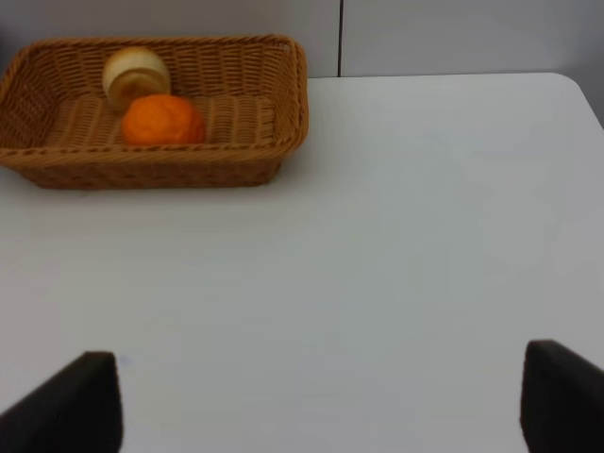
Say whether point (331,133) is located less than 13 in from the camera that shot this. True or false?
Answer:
false
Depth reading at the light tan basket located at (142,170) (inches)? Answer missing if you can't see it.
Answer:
about 20.0 in
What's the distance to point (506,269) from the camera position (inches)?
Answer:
about 18.7 in
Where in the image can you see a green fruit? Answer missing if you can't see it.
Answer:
missing
